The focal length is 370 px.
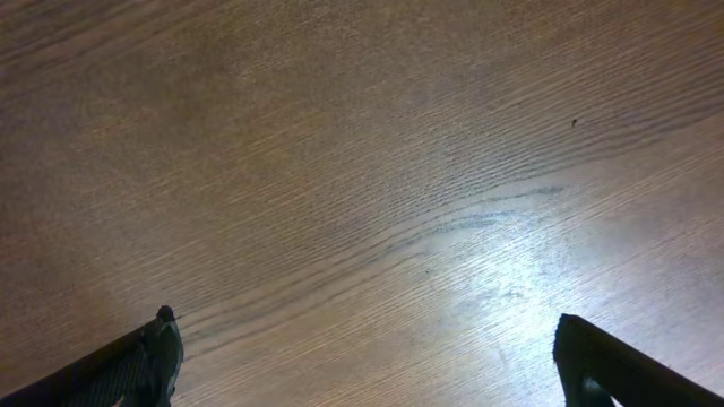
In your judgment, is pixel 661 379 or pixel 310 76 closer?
pixel 661 379

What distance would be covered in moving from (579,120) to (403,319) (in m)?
0.167

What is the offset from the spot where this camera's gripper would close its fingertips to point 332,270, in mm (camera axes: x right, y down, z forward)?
(-16, 6, 127)

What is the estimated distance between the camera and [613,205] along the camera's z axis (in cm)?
24.5

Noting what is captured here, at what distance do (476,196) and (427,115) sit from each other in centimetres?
5.9

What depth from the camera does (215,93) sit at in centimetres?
18.6

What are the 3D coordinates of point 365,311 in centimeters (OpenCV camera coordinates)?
(0.5, 6.9, 23.3)

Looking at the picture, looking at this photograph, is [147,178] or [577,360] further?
[147,178]

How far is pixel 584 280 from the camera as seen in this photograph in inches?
10.13

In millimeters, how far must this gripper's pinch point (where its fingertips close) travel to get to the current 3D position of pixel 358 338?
152

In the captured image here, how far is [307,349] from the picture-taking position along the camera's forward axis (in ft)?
0.761

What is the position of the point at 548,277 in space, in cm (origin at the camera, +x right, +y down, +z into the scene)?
(13.0, 5.2, 25.1)

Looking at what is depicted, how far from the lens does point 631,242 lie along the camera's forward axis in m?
0.256

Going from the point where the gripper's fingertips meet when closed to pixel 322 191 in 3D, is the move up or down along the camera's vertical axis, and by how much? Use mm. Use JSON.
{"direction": "up", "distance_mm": 41}

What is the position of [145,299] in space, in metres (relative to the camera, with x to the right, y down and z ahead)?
(-0.121, 0.055, 0.206)

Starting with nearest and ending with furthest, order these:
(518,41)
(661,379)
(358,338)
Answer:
(661,379)
(518,41)
(358,338)

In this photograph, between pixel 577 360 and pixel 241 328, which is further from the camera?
pixel 241 328

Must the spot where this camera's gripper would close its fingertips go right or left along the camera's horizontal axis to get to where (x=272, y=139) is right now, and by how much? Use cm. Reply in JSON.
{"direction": "left", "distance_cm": 4.6}

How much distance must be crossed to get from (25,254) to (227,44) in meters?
0.152

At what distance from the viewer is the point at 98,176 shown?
0.612 ft

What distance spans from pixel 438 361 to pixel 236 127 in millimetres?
200

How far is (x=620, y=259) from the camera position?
0.848ft

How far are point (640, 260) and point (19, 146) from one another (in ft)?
1.260

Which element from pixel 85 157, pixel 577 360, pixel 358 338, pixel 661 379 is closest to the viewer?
pixel 661 379

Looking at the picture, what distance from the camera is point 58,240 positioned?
0.191 metres

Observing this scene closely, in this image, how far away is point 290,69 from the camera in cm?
18.9

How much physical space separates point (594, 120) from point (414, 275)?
0.148m
